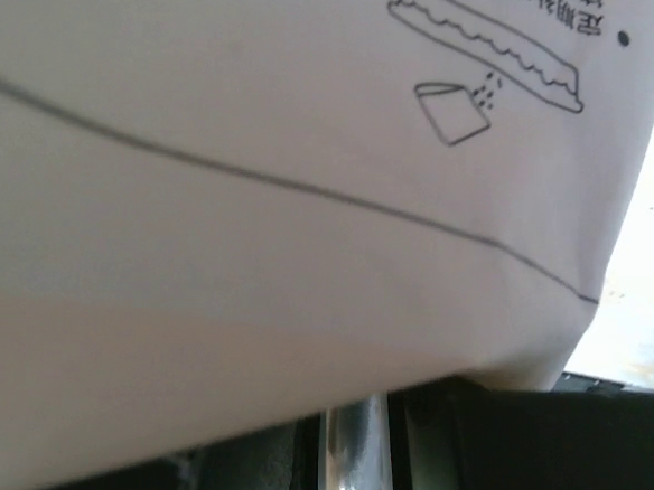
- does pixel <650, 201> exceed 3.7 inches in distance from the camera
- Yes
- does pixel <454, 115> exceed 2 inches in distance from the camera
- Yes
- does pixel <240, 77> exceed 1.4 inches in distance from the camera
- Yes
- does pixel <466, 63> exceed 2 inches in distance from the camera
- Yes
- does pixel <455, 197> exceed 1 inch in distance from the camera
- Yes
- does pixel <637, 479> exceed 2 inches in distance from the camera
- No
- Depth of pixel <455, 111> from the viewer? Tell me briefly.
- 2.9 inches or so.
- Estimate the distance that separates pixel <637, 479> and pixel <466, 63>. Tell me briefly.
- About 2.5 inches, straight-line.
